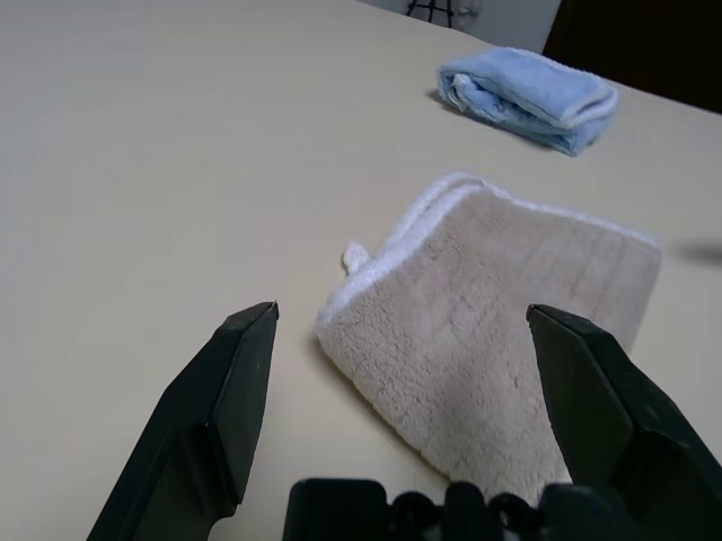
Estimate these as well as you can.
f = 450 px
Find the distance between pixel (181, 17) and the camera.
about 61.6 centimetres

Find the distance between pixel (393, 277) and the camera.
about 20.1 centimetres

Find the distance between pixel (34, 280) and the camera.
about 22.8 centimetres

Find the distance between pixel (94, 130) and the camera.
about 35.3 centimetres

Find the distance between pixel (686, 175) and the camera.
about 40.1 centimetres

Find the distance between pixel (86, 423) and the camera.
about 17.5 centimetres

